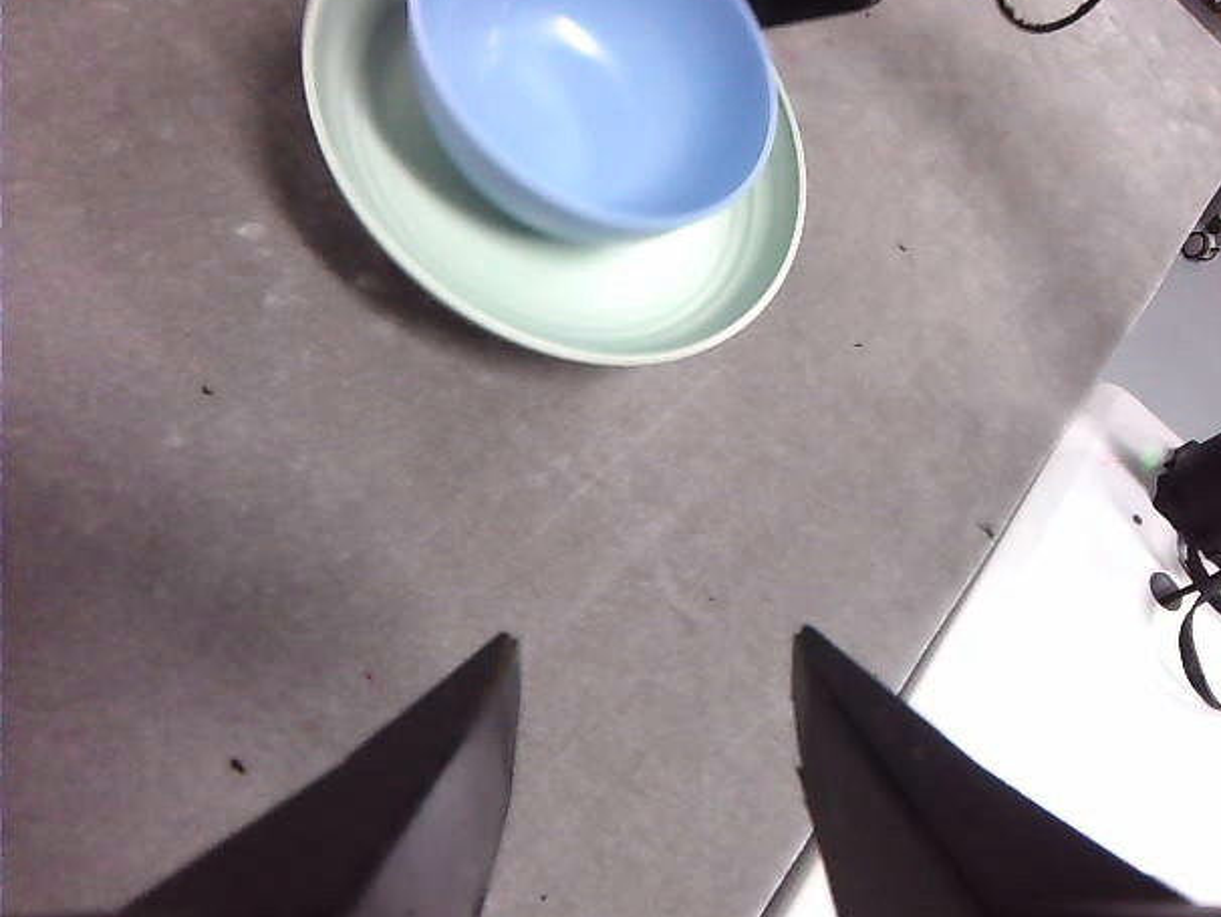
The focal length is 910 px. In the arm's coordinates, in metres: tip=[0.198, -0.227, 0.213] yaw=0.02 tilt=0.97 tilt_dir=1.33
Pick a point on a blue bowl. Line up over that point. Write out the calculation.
Blue bowl: pixel (597, 85)
Where the gripper would land: (442, 863)
Offset right in the image ≈ 0.024 m
Offset up in the image ≈ 0.318 m
Image right, in the arm's axes = (cos(yaw), sin(yaw)) = (cos(0.02), sin(0.02)) = (1.000, 0.020)
Image up, in the arm's axes = (-sin(yaw), cos(yaw)) = (-0.020, 1.000)
Move = offset right × image right + offset up × image up = 0.024 × (1.000, 0.020) + 0.318 × (-0.020, 1.000) = (0.018, 0.318) m
Goal = tip + move = (0.198, -0.227) + (0.018, 0.318) = (0.216, 0.091) m
Length of the move = √(0.018² + 0.318²) = 0.319 m
Lined up before the move (within 0.02 m)? 0.319 ≥ 0.02, so no
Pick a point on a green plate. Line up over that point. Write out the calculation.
Green plate: pixel (651, 301)
Where the gripper would land: (442, 863)
Offset right in the image ≈ 0.062 m
Offset up in the image ≈ 0.227 m
Image right, in the arm's axes = (cos(yaw), sin(yaw)) = (cos(0.02), sin(0.02)) = (1.000, 0.020)
Image up, in the arm's axes = (-sin(yaw), cos(yaw)) = (-0.020, 1.000)
Move = offset right × image right + offset up × image up = 0.062 × (1.000, 0.020) + 0.227 × (-0.020, 1.000) = (0.057, 0.228) m
Goal = tip + move = (0.198, -0.227) + (0.057, 0.228) = (0.255, 0.001) m
Length of the move = √(0.057² + 0.228²) = 0.235 m
Lined up before the move (within 0.02 m)? 0.235 ≥ 0.02, so no
